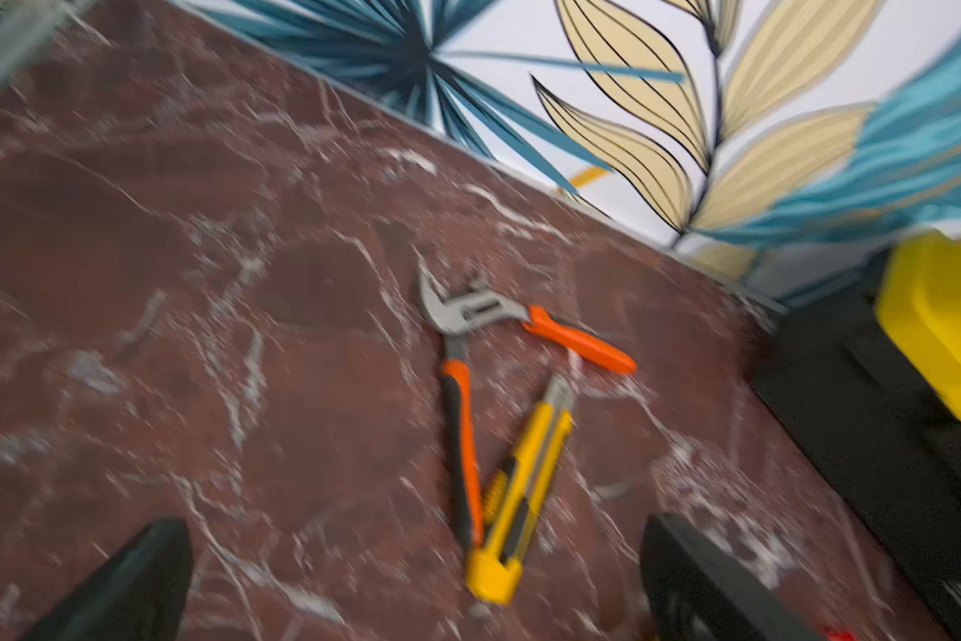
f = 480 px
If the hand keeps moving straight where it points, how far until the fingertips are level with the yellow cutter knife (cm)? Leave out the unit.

15.8

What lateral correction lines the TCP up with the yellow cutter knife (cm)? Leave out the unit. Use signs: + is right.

6.9

